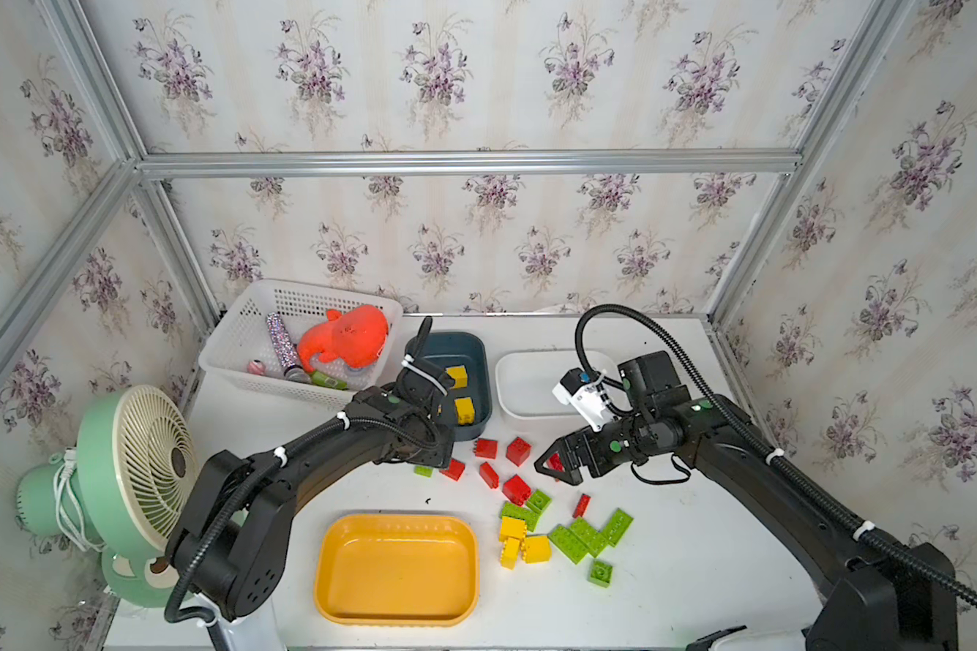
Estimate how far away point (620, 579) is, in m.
0.861
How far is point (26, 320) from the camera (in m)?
0.685
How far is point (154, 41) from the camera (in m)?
0.876
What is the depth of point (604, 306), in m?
0.634
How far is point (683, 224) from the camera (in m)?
1.130
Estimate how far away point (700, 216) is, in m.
1.112
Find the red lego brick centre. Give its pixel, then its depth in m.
(516, 489), 0.937 m
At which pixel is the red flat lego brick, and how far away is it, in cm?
(486, 472), 95.8 cm
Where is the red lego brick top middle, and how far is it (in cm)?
(518, 450), 97.6 cm
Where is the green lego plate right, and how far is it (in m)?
(619, 521), 0.923 m
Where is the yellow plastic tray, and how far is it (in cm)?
(410, 567), 87.3 cm
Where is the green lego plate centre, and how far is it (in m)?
(508, 508), 0.927 m
